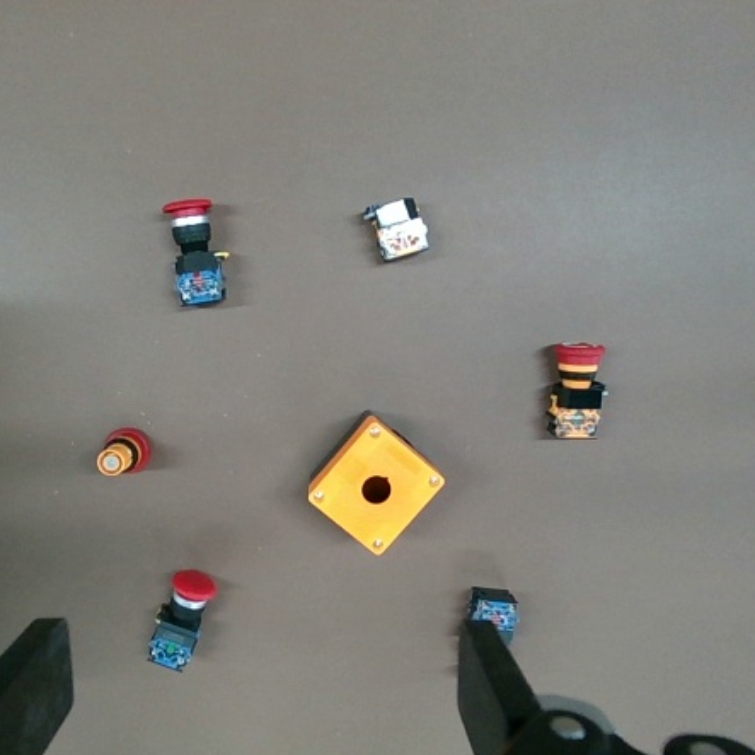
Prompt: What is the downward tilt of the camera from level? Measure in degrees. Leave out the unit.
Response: 82

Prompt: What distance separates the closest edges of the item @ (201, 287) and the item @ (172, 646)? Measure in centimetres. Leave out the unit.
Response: 25.8

